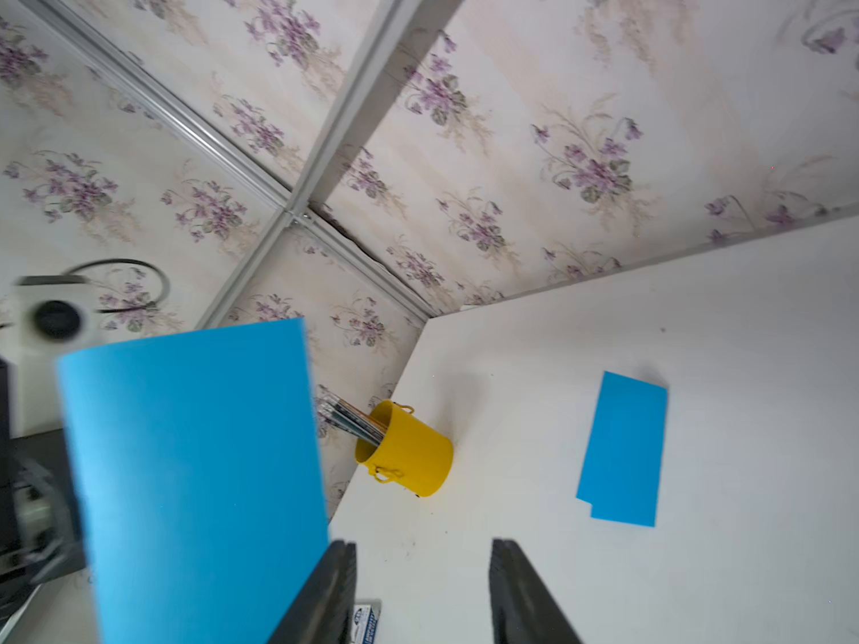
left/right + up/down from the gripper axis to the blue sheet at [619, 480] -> 175mm to the right, 163mm down
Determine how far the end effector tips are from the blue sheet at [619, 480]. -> approximately 304mm
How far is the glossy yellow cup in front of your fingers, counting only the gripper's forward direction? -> approximately 348mm
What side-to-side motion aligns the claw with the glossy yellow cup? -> 6mm to the left
